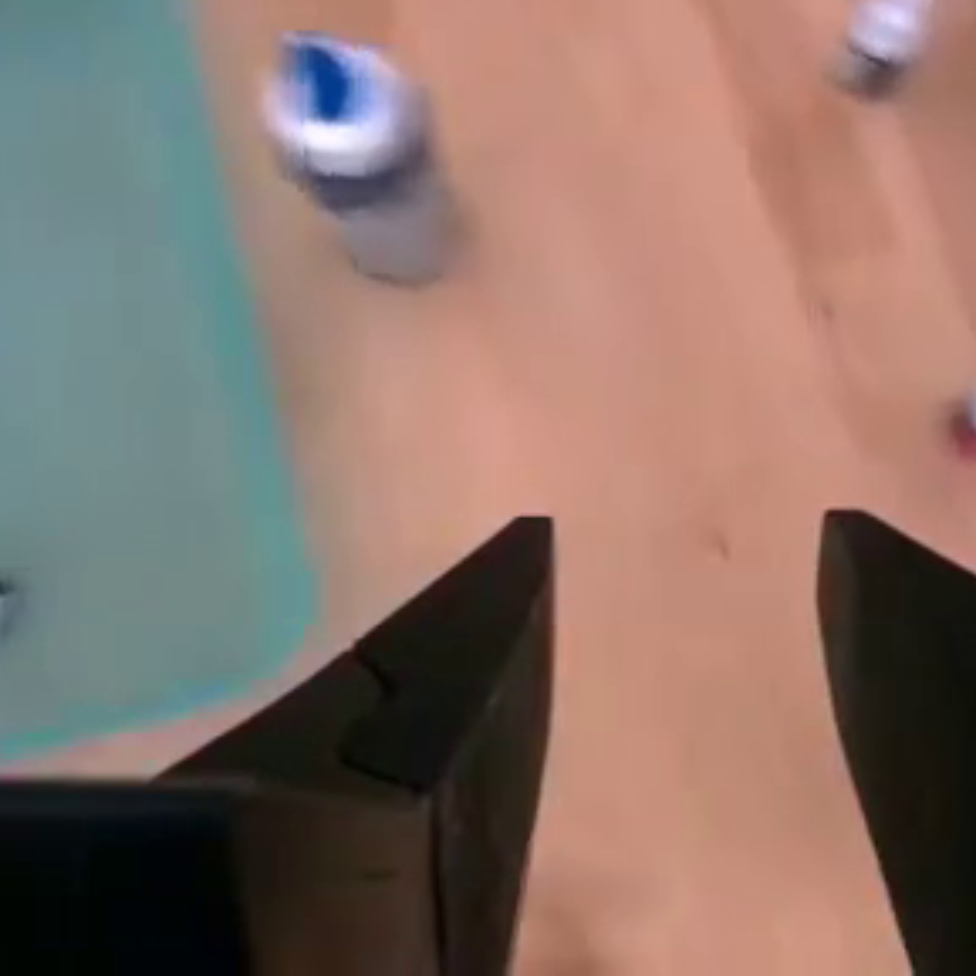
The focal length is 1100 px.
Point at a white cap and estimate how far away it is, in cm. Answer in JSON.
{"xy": [893, 15], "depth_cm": 31.2}
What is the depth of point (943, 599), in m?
0.08
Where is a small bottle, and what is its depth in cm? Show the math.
Pixel: (346, 109)
Edges: (298, 183), (427, 131)
Apparent size = sqrt((427 - 298)^2 + (183 - 131)^2) = 139 px
True size: about 3.2 cm
Distance = focal length * true size / apparent size = 1100 * 3.2 / 139 = 25.3 cm
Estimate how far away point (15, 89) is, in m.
0.35
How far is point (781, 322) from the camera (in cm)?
33.3
